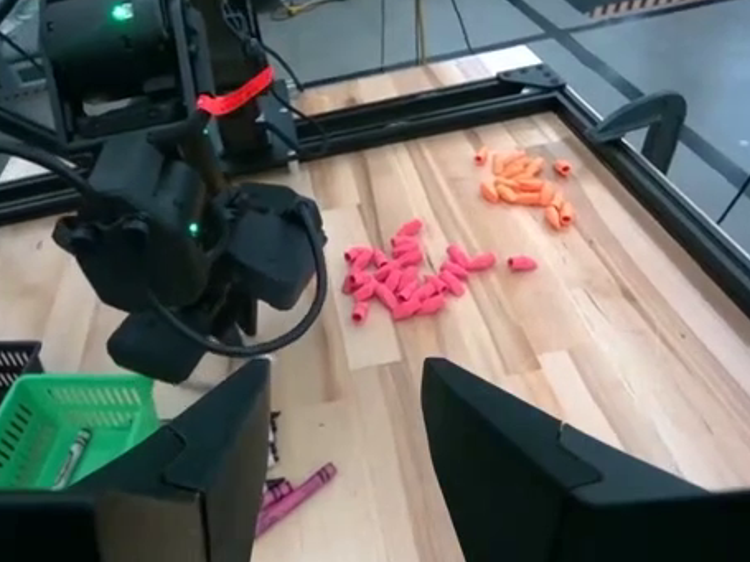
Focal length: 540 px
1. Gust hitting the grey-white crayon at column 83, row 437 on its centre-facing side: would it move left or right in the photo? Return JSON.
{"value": "left"}
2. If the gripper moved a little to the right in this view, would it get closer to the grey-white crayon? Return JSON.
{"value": "no"}
